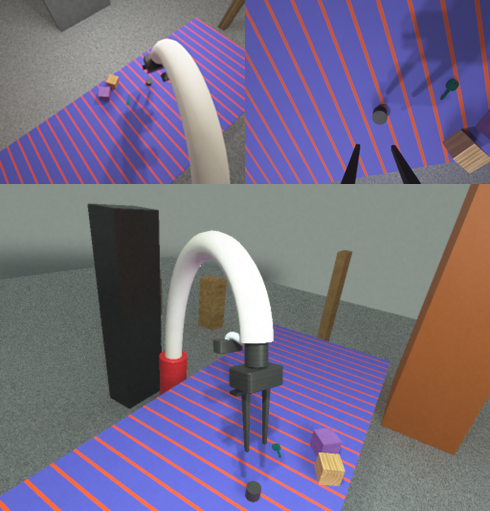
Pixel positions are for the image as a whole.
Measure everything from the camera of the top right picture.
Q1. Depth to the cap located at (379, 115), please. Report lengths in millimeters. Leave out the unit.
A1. 252

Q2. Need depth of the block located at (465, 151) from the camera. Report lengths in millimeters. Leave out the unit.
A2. 229

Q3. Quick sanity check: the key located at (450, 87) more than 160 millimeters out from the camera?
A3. Yep

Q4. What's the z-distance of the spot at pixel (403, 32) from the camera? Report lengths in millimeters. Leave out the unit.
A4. 228

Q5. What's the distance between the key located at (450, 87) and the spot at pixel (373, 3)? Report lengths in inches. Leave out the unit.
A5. 7.7

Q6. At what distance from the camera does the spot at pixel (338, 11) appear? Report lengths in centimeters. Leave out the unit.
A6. 23.1

